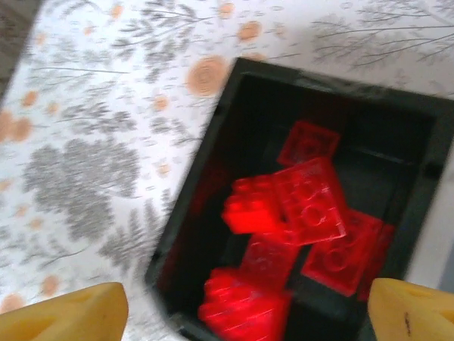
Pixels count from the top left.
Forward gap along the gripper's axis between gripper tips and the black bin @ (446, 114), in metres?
0.061
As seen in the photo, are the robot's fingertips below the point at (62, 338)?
no
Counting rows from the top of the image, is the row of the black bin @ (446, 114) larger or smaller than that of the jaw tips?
smaller
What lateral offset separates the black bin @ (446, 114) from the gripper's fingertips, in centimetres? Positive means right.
9.0
